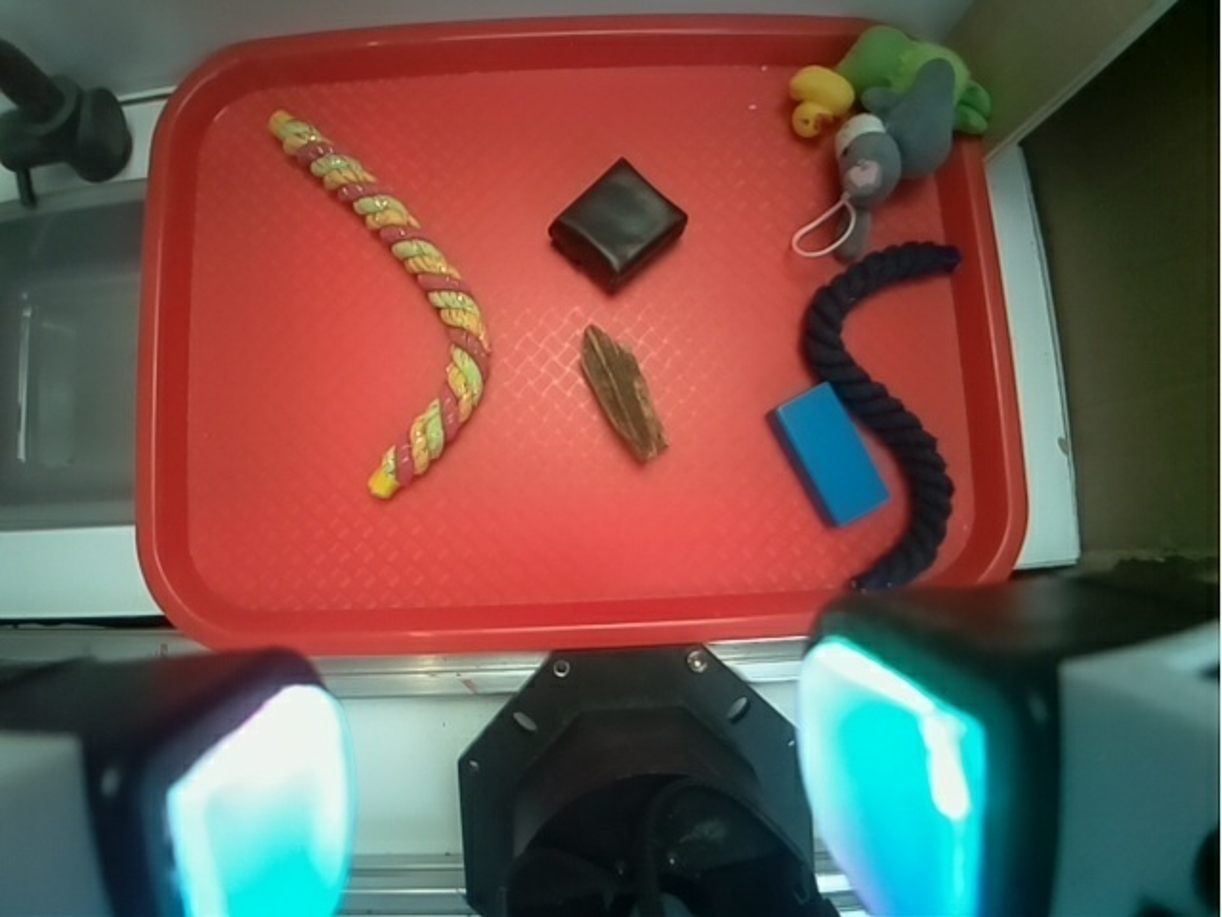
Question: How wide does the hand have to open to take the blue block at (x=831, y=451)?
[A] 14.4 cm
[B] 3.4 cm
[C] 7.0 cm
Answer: B

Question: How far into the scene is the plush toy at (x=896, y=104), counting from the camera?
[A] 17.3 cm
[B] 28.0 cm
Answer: B

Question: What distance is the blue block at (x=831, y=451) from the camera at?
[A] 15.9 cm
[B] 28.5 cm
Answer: B

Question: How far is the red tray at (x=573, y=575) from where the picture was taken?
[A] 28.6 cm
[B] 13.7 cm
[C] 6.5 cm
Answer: A

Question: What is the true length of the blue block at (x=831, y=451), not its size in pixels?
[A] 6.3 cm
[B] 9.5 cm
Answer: A

